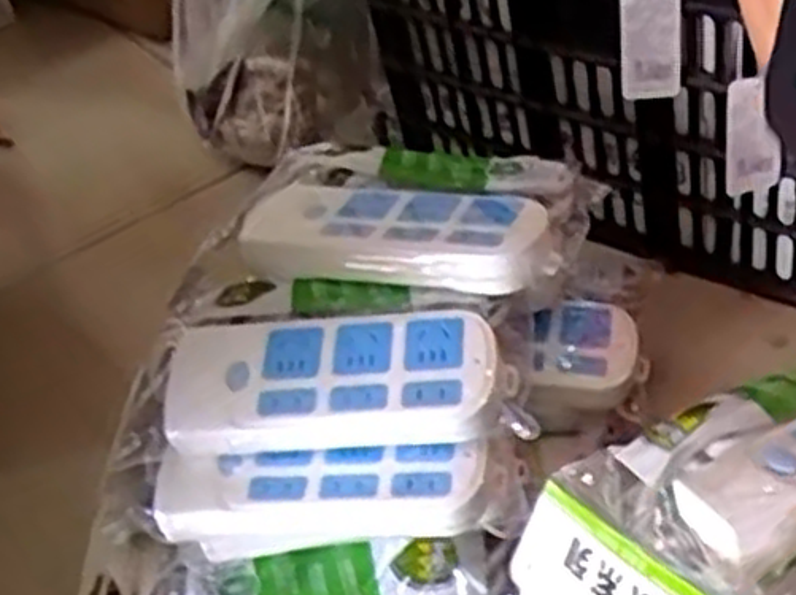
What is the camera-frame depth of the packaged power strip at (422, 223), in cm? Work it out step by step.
Edges: (244, 214), (585, 235)
Real size across the line of sight ~ 22.0 cm
Size in pixels = sqrt((585 - 244)**2 + (235 - 214)**2) = 342 px
Focal length ~ 1080 px
Distance = focal length * real size / size in pixels = 1080 * 22.0 / 342 = 69.5 cm
